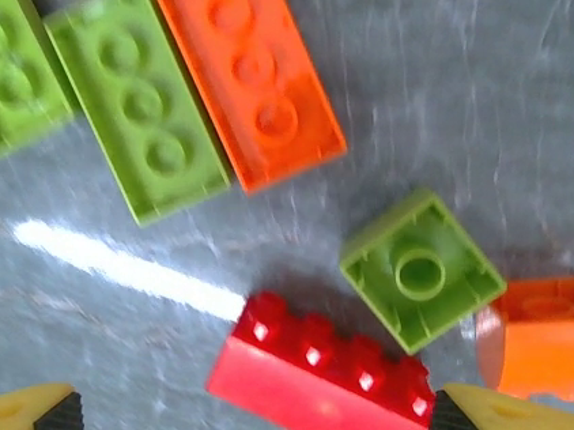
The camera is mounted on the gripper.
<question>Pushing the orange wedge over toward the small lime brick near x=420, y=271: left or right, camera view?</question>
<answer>left</answer>
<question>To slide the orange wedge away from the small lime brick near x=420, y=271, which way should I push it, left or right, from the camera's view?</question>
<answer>right</answer>
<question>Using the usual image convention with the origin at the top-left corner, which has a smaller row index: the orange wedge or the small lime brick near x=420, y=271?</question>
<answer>the small lime brick</answer>
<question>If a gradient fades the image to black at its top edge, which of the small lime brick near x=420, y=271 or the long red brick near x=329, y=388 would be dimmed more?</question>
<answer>the small lime brick</answer>
